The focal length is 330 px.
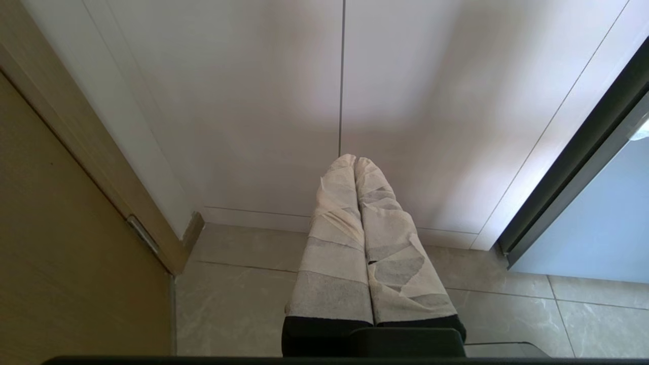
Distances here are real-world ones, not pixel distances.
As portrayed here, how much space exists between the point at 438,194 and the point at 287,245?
1.726 ft

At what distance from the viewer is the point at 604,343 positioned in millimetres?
955

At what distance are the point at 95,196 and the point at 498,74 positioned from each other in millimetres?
836

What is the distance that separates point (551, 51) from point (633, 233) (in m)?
0.582

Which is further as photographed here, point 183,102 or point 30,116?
point 183,102

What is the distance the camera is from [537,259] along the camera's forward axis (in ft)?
3.247

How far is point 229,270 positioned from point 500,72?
925 mm

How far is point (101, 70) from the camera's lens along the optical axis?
0.678m

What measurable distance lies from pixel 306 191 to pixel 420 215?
1.161 ft

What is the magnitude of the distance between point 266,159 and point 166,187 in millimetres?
301

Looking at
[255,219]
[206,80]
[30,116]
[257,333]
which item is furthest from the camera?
[255,219]

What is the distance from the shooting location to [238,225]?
3.938ft

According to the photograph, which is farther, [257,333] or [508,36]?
[257,333]

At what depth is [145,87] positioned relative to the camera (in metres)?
0.771

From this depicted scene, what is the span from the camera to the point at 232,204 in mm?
1101

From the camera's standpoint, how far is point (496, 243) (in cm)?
113.5

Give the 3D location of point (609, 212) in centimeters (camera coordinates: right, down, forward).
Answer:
(69.8, 6.7, 79.9)

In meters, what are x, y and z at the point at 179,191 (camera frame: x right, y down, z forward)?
(-0.431, 0.021, 1.040)

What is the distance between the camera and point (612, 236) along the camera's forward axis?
0.871m

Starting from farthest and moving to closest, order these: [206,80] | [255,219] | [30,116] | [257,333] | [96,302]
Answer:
1. [255,219]
2. [257,333]
3. [206,80]
4. [96,302]
5. [30,116]

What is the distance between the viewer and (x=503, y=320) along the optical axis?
0.994 m

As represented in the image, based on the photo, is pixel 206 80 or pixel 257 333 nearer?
pixel 206 80

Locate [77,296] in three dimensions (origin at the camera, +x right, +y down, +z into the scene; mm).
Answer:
(-415, 193, 581)
